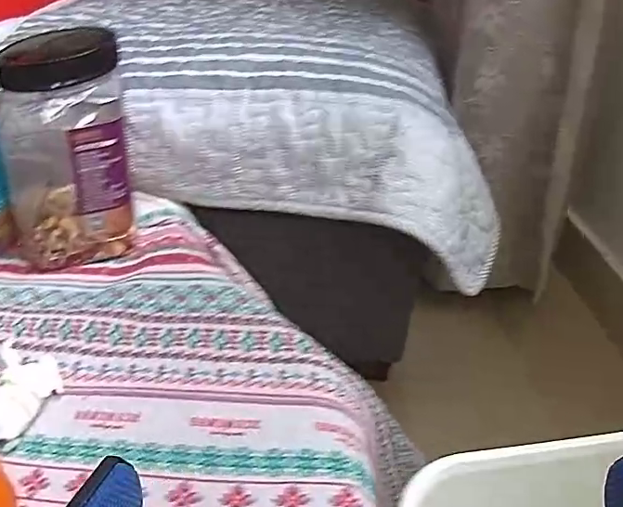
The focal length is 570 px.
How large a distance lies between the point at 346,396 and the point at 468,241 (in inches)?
8.63

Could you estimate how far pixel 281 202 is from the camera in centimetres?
50.6

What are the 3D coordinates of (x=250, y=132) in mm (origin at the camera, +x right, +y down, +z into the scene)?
(-53, -102, 476)

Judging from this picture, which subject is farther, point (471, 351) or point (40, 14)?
point (471, 351)

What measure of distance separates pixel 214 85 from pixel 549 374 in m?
0.561

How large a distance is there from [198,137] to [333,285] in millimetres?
207

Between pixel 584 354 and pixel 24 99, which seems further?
pixel 584 354

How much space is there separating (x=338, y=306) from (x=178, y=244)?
225 millimetres

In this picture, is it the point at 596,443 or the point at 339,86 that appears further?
the point at 339,86

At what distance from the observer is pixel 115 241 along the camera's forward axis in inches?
16.90

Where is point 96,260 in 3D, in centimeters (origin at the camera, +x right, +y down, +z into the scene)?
(-17.0, 0.3, 42.9)

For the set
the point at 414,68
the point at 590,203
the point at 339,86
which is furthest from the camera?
the point at 590,203

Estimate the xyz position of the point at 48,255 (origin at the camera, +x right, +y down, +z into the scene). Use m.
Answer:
(-0.204, -0.002, 0.412)

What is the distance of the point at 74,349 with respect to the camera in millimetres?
353

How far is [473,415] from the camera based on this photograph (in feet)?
2.146

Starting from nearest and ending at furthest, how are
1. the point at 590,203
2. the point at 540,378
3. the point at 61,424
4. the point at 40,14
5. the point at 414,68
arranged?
the point at 61,424 < the point at 414,68 < the point at 40,14 < the point at 540,378 < the point at 590,203

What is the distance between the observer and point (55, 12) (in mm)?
595

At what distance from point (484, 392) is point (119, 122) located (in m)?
0.538

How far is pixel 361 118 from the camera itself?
18.58 inches

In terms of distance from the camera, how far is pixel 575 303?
0.846 meters

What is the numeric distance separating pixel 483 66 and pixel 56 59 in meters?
0.462

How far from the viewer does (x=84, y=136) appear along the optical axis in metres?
0.370

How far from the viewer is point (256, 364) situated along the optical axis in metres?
0.353
